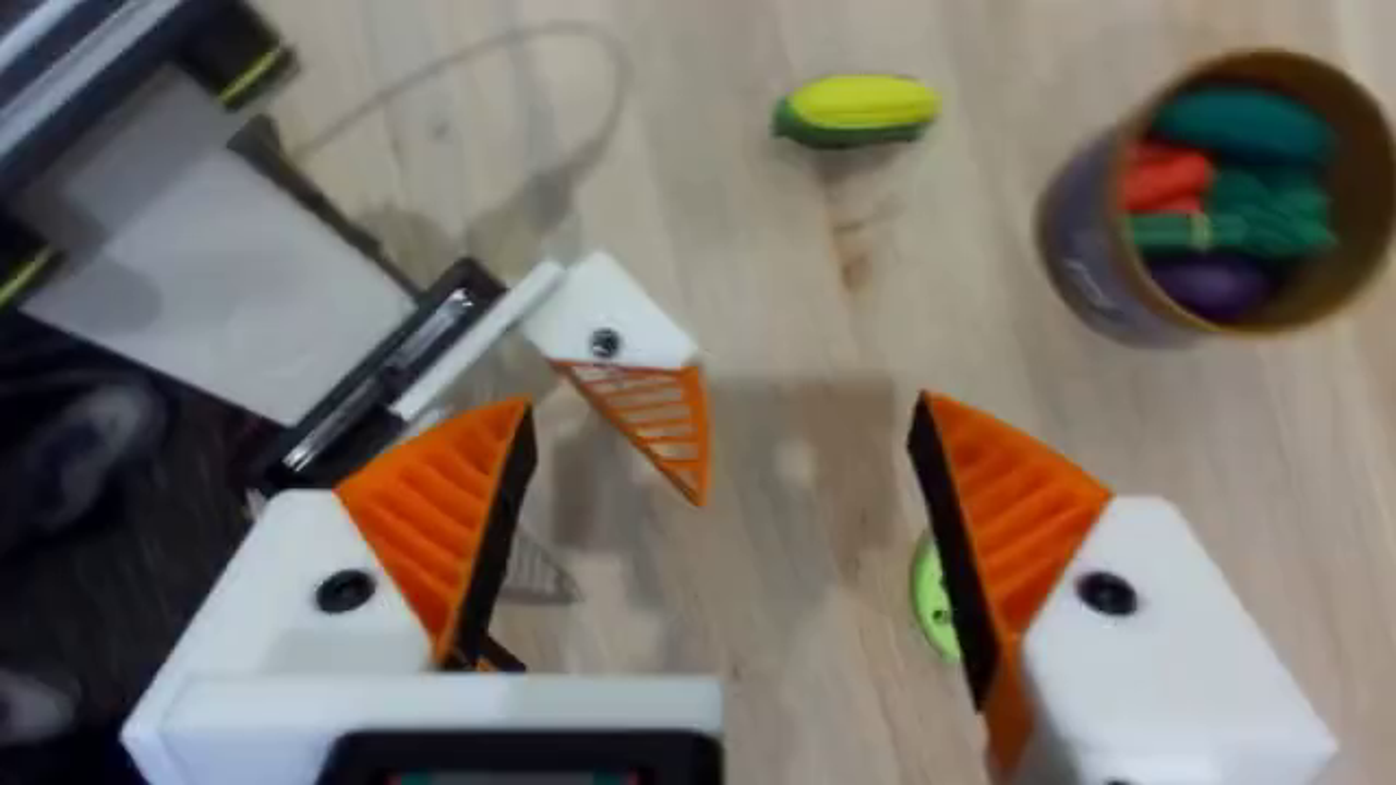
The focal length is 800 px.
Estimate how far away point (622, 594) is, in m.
0.464
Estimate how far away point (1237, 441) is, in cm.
47.5
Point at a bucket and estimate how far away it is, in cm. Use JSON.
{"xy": [1098, 271], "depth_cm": 40.3}
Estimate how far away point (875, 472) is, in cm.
46.7
